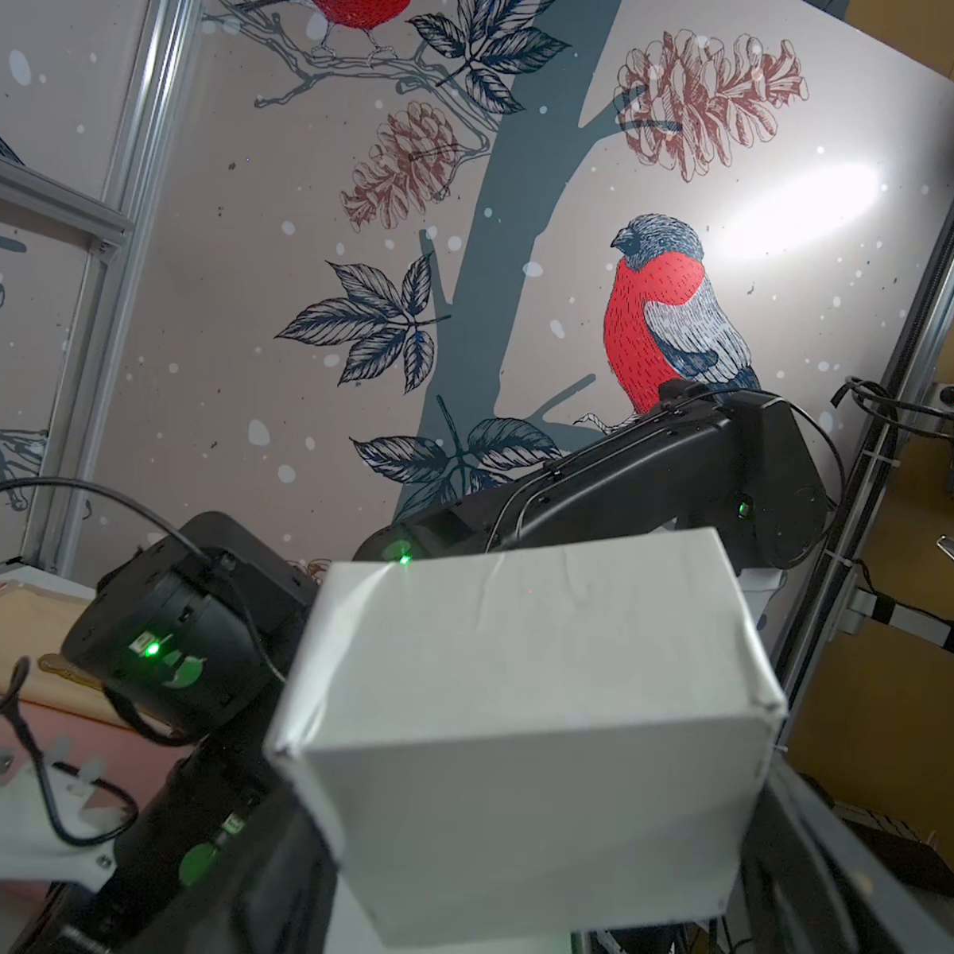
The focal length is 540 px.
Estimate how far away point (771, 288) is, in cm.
70.9
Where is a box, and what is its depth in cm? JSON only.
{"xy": [525, 727], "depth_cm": 7.3}
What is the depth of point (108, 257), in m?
0.673
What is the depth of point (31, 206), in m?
0.545
